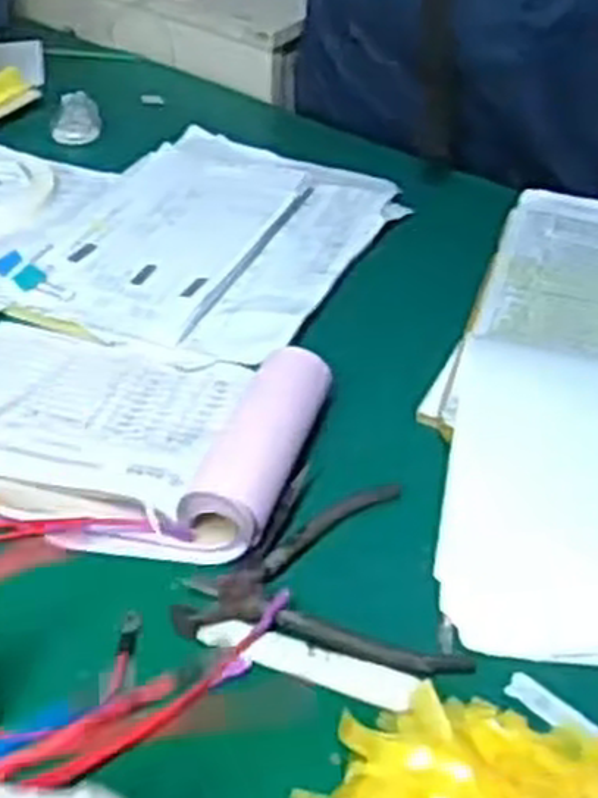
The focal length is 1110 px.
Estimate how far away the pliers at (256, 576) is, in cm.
58.3
